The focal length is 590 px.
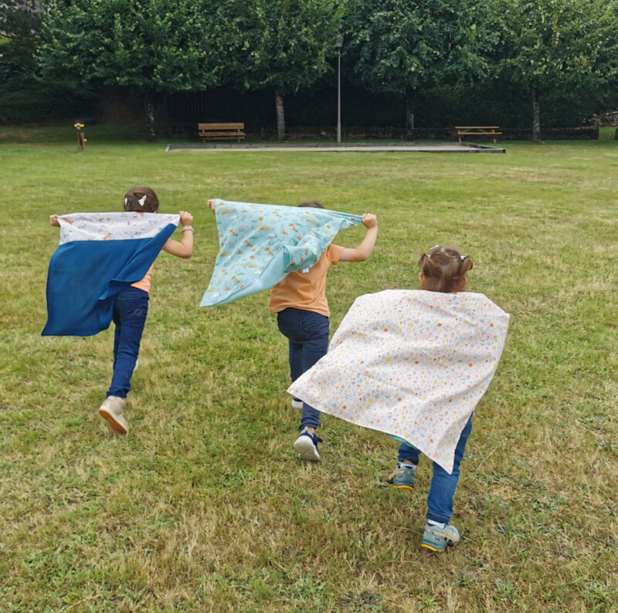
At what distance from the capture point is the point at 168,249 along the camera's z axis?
4242 mm

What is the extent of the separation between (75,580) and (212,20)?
102ft

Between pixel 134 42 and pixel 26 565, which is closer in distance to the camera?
pixel 26 565

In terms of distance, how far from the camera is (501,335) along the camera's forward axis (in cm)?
296

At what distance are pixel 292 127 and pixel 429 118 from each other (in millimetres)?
8592

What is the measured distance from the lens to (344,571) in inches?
109

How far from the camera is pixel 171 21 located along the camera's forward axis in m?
28.5

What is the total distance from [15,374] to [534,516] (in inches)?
159

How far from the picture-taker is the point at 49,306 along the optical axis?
4180 mm

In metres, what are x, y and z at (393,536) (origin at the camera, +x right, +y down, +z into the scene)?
(0.43, 1.18, 3.01)

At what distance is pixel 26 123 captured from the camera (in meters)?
34.6

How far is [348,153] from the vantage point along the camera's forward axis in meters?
25.5

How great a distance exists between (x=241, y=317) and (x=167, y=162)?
51.4ft

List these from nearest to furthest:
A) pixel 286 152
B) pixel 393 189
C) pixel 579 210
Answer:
pixel 579 210 < pixel 393 189 < pixel 286 152

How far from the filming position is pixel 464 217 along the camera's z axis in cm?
1101

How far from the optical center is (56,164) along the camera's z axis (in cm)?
1939

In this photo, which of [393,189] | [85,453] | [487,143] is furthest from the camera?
[487,143]

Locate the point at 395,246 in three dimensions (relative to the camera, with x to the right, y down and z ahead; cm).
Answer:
(131, -90, 888)

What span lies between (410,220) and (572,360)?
5951mm

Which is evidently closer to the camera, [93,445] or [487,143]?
[93,445]

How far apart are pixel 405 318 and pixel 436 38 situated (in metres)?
31.2

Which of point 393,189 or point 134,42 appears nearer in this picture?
point 393,189

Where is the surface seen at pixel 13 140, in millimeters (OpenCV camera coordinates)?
(-15127, -8523, 30188)
